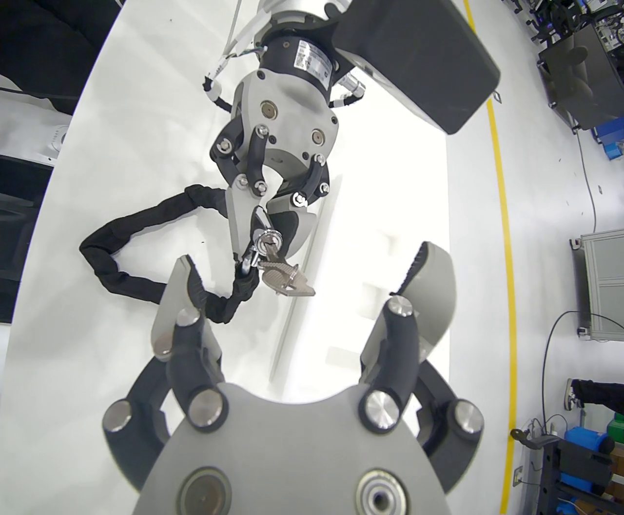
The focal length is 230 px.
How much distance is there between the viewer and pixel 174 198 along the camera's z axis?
0.876 ft

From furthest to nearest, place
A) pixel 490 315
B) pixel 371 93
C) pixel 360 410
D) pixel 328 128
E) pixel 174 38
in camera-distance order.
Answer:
pixel 490 315 → pixel 371 93 → pixel 174 38 → pixel 328 128 → pixel 360 410

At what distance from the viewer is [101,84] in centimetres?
27.0

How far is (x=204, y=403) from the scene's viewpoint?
0.058 m

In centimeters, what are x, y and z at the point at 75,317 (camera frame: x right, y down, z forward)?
(-24.1, 7.1, 23.8)

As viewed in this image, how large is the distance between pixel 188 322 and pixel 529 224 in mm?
2547

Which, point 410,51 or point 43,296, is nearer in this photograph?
point 410,51

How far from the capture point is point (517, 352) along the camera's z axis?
1.481 meters

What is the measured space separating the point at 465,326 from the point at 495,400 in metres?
0.541

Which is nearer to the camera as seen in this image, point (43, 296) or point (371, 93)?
point (43, 296)

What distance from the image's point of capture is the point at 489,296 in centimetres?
142.6

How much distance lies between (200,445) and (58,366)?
29.6cm

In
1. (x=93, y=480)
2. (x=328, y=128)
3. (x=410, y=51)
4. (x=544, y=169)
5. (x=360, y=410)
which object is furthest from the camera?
(x=544, y=169)

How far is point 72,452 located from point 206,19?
22.89 inches

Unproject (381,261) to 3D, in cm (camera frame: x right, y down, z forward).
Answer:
(11.5, 1.6, 33.6)

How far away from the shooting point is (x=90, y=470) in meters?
0.221

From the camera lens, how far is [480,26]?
2.003 meters

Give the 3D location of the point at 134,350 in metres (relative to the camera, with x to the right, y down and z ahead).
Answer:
(-0.185, 0.110, 0.253)

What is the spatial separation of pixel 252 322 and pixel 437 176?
43.7 centimetres

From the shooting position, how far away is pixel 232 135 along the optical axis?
0.151m

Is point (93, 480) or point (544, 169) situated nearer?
point (93, 480)

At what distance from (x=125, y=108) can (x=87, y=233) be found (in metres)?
0.162

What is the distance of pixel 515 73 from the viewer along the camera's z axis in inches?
83.03
